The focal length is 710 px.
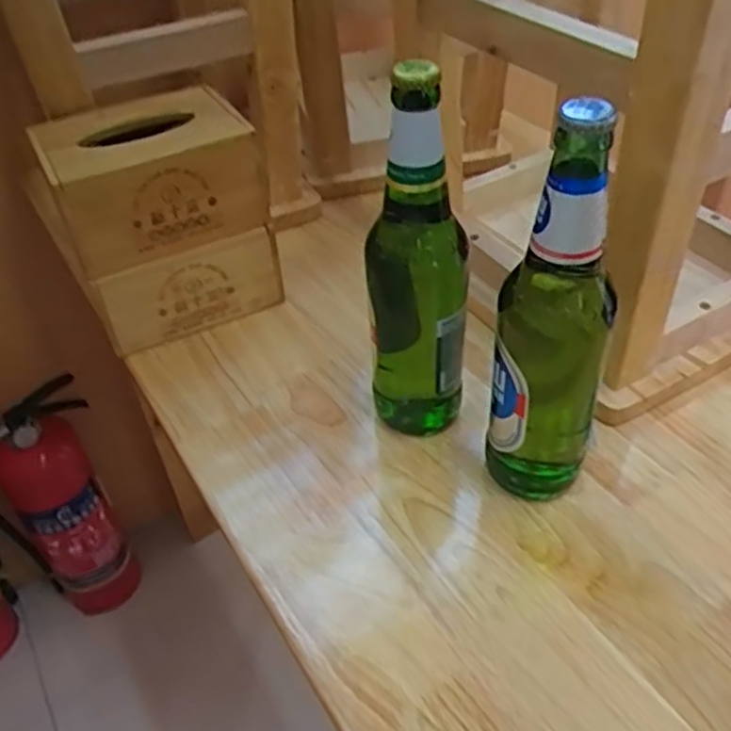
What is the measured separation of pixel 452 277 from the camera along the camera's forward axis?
1.563ft

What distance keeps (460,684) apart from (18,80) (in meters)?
0.525

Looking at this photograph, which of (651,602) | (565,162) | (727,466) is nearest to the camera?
(565,162)

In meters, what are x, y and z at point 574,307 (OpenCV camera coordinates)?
(0.117, -0.033, 0.401)

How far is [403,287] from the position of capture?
1.564 feet

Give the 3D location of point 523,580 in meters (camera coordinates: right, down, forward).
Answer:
(0.099, 0.135, 0.448)

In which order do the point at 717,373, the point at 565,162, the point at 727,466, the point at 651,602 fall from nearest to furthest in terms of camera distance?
1. the point at 565,162
2. the point at 651,602
3. the point at 727,466
4. the point at 717,373

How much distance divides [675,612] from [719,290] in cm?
27.1

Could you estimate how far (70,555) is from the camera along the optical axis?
3.648 feet

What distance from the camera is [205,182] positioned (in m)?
0.557

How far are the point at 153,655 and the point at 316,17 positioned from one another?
3.555ft

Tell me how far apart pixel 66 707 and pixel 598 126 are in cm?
131.0

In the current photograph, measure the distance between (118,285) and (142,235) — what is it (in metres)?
0.048

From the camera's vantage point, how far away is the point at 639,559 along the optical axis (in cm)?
45.5

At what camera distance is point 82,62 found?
1.840ft

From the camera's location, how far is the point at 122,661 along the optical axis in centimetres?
127.0

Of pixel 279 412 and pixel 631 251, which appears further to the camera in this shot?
pixel 279 412

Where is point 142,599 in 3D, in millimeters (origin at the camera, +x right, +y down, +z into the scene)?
(-403, 423, 1291)

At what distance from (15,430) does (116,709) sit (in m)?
0.585

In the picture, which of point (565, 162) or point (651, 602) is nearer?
point (565, 162)

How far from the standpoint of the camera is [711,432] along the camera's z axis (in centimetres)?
52.9

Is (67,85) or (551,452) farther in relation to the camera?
(67,85)

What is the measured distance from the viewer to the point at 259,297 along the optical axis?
64.2 centimetres
